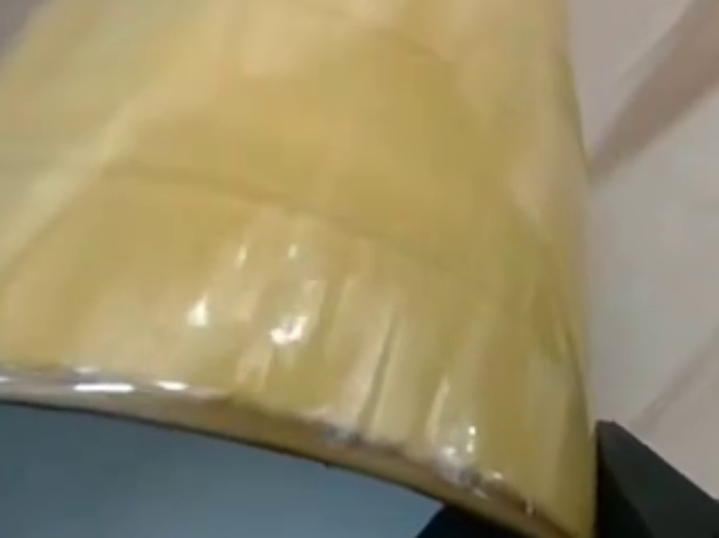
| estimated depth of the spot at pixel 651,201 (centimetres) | 23.5 |
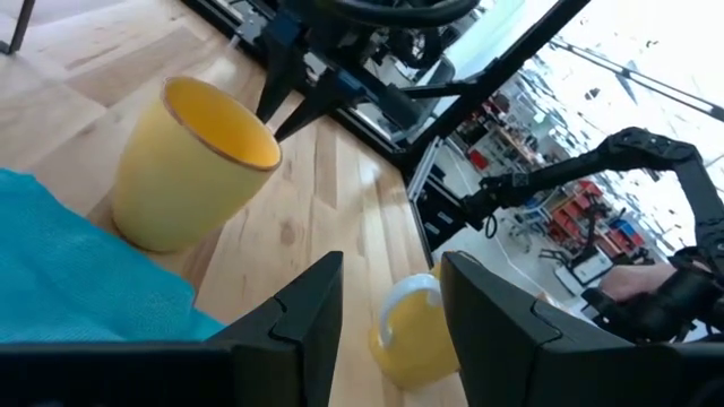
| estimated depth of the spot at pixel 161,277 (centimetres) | 24.6 |
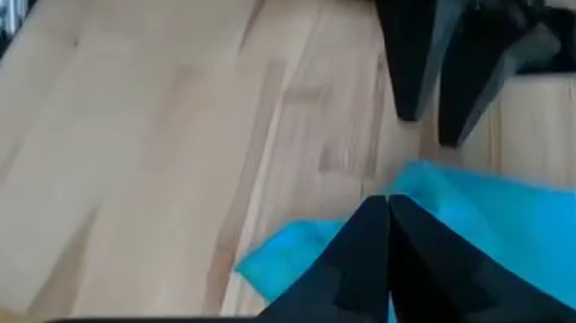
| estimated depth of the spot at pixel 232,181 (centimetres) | 37.2 |
